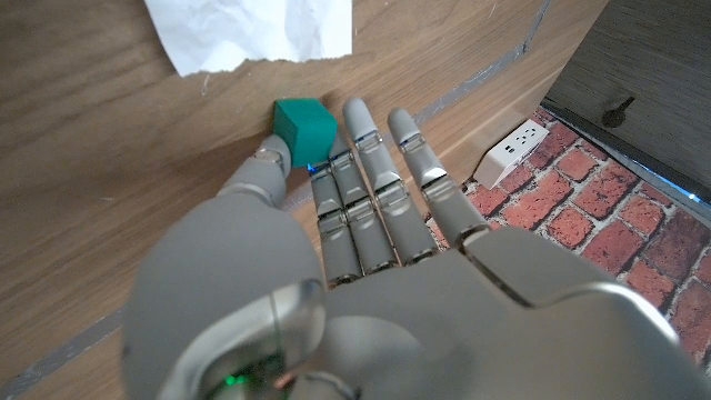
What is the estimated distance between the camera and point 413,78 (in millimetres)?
181

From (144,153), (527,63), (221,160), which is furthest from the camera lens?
(527,63)

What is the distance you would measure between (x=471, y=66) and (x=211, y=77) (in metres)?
0.214

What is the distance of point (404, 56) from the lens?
162 millimetres

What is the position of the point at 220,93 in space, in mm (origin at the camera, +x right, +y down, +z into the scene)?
(-56, -45, 106)

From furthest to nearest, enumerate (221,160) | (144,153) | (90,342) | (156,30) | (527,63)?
(527,63), (90,342), (221,160), (144,153), (156,30)

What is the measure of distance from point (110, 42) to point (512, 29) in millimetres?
286

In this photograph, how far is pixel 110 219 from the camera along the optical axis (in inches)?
4.38

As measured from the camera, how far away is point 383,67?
6.15 inches

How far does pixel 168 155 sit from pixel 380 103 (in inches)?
5.11

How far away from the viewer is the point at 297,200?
185mm

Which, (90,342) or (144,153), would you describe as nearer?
(144,153)

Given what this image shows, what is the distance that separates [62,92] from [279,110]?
0.071m

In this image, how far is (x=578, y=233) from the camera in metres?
0.479

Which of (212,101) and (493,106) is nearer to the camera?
(212,101)

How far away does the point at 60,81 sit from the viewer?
0.077 meters

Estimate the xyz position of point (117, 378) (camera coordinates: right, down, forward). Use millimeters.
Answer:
(-174, 118, 185)

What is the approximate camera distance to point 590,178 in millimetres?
548

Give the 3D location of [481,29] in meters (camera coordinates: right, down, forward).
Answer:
(0.104, -0.128, 0.195)

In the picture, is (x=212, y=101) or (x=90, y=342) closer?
(x=212, y=101)

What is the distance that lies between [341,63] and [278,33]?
0.136ft

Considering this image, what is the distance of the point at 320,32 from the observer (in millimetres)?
108

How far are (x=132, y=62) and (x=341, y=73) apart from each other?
91 mm
